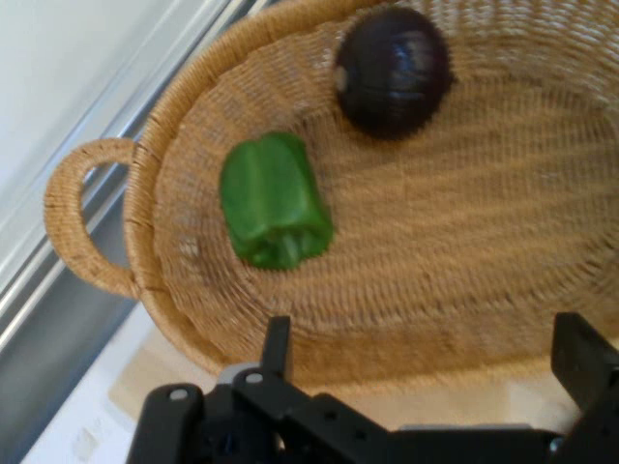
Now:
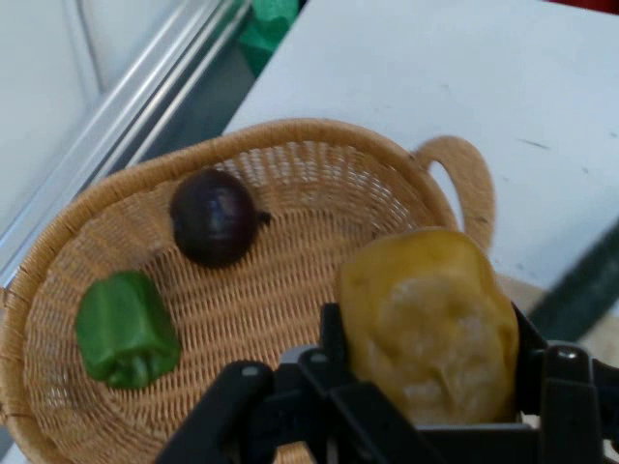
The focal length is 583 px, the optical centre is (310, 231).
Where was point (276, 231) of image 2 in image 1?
[460, 97]
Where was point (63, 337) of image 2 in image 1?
[193, 205]
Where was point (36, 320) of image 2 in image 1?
[166, 182]
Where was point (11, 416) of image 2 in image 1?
[145, 289]
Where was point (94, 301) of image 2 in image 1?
[242, 164]
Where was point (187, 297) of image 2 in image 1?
[339, 171]
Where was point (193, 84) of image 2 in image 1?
out of view
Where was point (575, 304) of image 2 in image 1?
out of view
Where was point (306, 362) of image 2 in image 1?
on the gripper
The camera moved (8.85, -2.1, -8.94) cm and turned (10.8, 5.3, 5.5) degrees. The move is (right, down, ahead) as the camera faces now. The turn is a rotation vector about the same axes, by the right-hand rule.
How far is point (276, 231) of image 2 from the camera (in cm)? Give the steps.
Match in image 1: (460, 97)
Lens distortion: small
Without the rotation = (460, 97) rotated by (-10.8, -5.3, -5.5) degrees = (393, 200)
Shift in x = 393 - 276 = 117 px
Pixels from centre = 393 - 310 = 83 px
Depth = (focal length * move right - pixels from centre * move ahead) / shift = (583 * 8.85 - 83 * (-8.94)) / 117 = (5159.55 - (-742.02)) / 117 = 5901.57 / 117 = 50.4 cm
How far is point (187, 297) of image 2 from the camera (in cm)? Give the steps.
Match in image 1: (339, 171)
Lens distortion: small
Without the rotation = (339, 171) rotated by (-10.8, -5.3, -5.5) degrees = (284, 281)
Shift in x = 284 - 187 = 97 px
Pixels from centre = 284 - 310 = -26 px
Depth = (focal length * move right - pixels from centre * move ahead) / shift = (583 * 8.85 - (-26) * (-8.94)) / 97 = (5159.55 - 232.44) / 97 = 4927.11 / 97 = 50.8 cm
